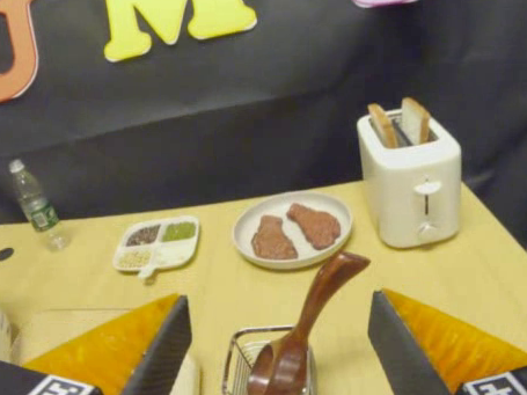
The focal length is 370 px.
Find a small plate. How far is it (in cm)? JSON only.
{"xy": [275, 206], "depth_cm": 69.3}
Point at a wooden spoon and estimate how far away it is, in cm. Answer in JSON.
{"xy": [279, 371], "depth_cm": 27.7}
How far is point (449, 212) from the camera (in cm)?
48.7
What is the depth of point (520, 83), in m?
0.795
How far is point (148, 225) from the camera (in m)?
0.718
